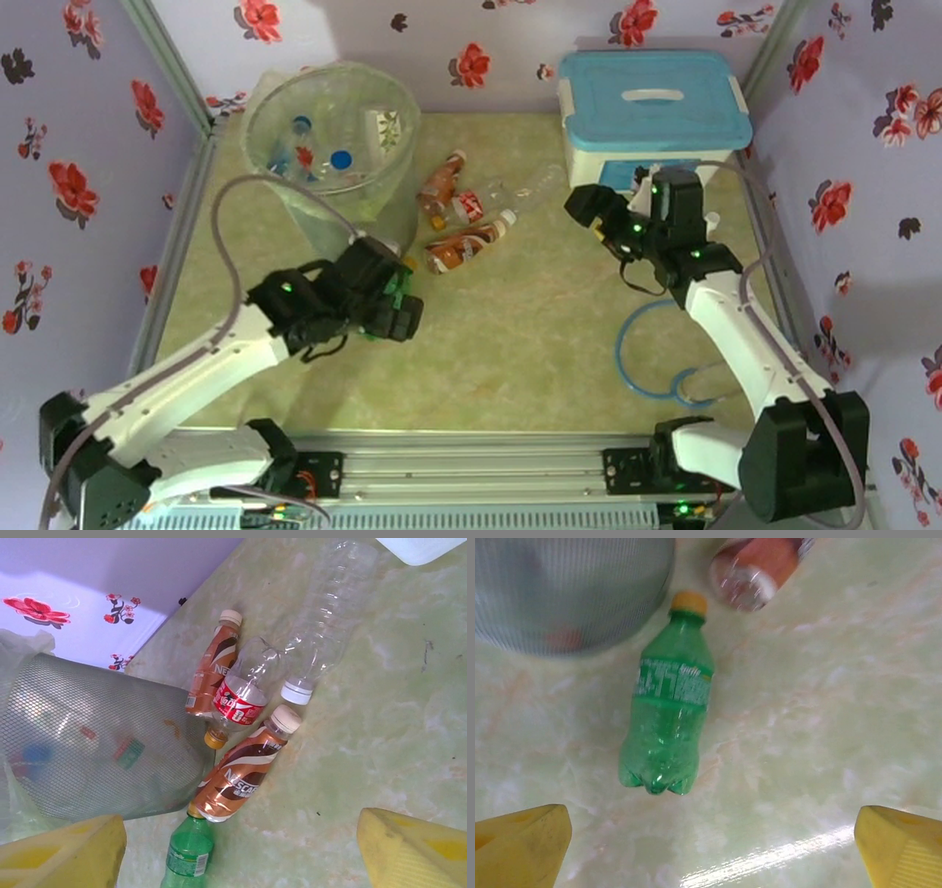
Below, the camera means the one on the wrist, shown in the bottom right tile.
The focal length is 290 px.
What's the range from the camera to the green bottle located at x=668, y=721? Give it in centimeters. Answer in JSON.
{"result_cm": 20.6}
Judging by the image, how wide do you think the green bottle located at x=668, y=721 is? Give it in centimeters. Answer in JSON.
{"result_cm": 5.6}
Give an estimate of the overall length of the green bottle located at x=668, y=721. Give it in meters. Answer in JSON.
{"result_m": 0.160}
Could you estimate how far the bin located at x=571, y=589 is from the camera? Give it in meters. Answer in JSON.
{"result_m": 0.169}
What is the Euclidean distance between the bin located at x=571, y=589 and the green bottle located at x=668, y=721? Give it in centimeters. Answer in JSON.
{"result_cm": 10.3}
